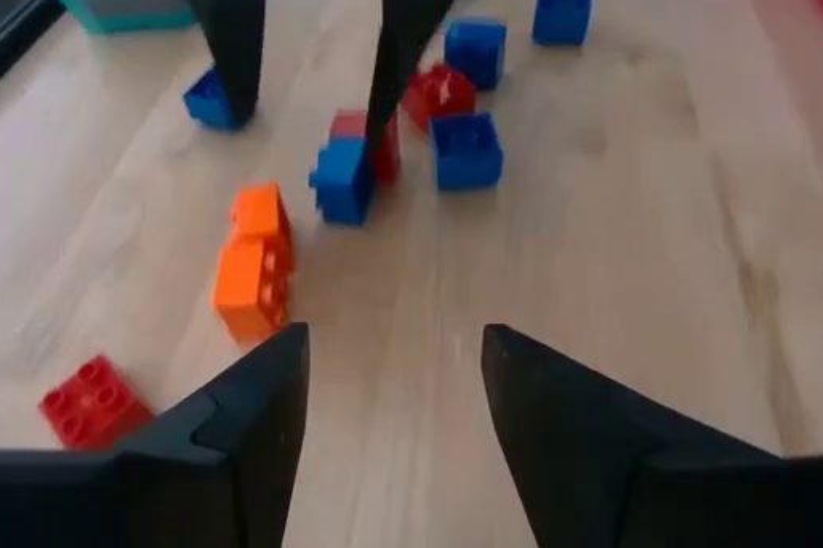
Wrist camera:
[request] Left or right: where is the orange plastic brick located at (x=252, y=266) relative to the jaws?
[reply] Left, I think.
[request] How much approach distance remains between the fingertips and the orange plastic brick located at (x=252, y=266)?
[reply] I'd say 0.106 m.
